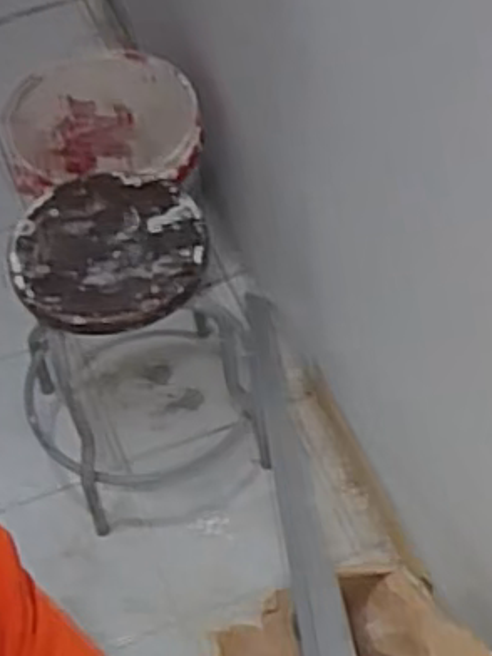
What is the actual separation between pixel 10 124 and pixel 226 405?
2.068 feet

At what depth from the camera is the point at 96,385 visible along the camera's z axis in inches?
69.49

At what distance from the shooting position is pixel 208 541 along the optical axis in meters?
1.61

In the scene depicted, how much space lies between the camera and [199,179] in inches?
73.64

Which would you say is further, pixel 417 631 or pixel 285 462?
pixel 285 462

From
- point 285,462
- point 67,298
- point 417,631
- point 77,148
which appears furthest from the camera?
point 77,148

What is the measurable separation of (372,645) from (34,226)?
0.71 m

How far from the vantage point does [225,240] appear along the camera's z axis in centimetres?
190.2

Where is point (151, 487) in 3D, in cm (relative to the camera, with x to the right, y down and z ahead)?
(-15.8, 26.6, 164.5)

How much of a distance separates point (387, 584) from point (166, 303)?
44.4 centimetres

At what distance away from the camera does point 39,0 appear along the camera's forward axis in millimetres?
2440

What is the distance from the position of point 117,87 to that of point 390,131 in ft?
1.63

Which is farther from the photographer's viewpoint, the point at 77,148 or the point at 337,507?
the point at 77,148

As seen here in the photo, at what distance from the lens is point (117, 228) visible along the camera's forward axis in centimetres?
137.3

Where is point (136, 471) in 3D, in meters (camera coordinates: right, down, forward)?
(-0.187, 0.244, 1.687)

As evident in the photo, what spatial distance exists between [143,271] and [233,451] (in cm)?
48.1

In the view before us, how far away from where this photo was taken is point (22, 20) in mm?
2404

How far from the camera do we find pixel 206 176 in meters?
1.85

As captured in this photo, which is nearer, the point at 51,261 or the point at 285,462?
the point at 51,261

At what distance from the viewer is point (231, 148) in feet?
5.81

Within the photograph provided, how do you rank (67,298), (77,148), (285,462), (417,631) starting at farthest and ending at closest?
(77,148)
(285,462)
(67,298)
(417,631)

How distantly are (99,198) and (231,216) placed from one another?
453mm

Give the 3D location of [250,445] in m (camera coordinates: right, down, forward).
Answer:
(0.007, 0.198, 1.671)
